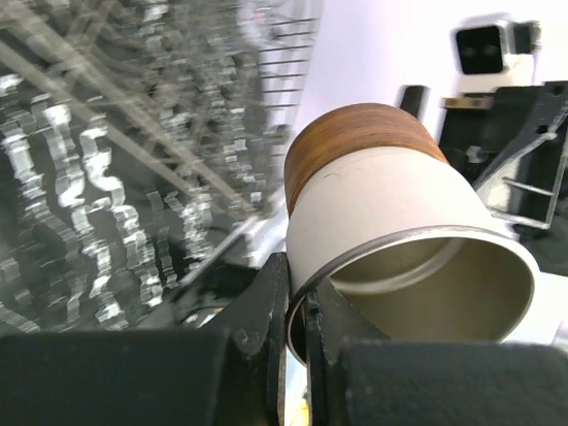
Which object has the greater depth, point (537,30) or point (418,193)?
Answer:
point (537,30)
Which object has the greater depth, point (547,196) or point (416,188)?
Answer:
point (547,196)
Which object has the greater depth, point (23,375) or point (158,213)?
Answer:
point (158,213)
what depth is point (29,0) at
Report lengths in centimetres. A rough figure will do. Leave out the unit.
Answer:
34
Next, the distance between point (29,0) and point (537,30). Report lengths in centimetres. A rough figure will do. Leave out the unit.
Answer:
41
Give the 3D distance separating point (416,188) and point (158,213). Report lengths in centimetres. A rough figure will do. Leave out the unit.
Answer:
44
